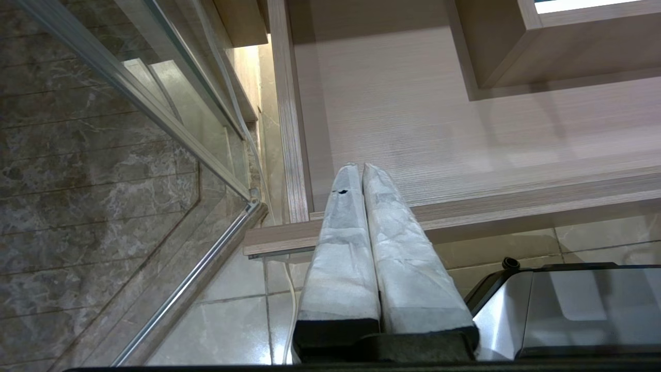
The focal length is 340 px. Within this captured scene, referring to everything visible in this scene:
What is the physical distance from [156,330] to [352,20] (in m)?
0.575

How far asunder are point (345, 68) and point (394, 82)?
0.226ft

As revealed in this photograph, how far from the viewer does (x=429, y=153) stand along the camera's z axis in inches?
16.59

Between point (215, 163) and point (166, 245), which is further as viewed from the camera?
point (166, 245)

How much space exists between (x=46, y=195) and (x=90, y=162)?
0.308ft

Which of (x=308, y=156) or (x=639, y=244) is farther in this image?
(x=639, y=244)

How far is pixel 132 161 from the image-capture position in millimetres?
646

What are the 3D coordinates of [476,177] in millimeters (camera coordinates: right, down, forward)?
(185, -20, 413)

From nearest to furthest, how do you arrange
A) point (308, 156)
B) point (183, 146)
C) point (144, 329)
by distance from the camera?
point (183, 146), point (308, 156), point (144, 329)

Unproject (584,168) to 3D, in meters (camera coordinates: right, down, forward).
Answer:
(0.323, -0.033, 0.415)

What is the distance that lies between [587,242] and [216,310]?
708mm

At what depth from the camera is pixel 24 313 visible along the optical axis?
56.8cm

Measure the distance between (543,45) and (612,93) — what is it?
0.159 meters

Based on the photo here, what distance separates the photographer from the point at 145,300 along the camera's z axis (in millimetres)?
565

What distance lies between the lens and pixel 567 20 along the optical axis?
0.344 metres

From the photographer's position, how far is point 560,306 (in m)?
0.383

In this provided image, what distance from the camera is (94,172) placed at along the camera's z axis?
0.637m

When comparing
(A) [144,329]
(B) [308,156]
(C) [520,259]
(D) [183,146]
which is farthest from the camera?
(C) [520,259]

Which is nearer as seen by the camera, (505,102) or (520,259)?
(505,102)

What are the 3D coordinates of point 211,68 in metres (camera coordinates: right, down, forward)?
(-0.168, -0.182, 0.486)

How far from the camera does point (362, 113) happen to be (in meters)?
0.435

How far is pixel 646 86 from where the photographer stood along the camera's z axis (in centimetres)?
44.3

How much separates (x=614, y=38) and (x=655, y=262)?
484 mm
